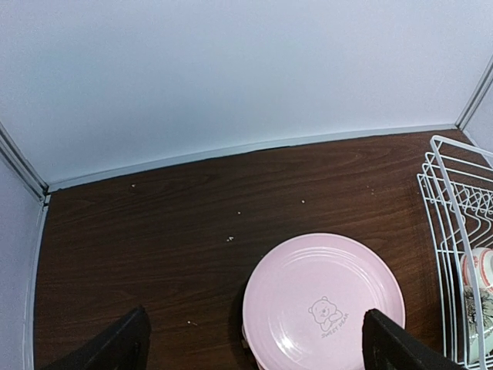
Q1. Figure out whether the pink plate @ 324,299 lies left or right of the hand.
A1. Right.

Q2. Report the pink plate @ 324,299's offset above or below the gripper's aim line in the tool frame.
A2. Down 14.9 centimetres.

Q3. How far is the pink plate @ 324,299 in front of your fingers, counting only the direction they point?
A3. Approx. 14.7 centimetres.

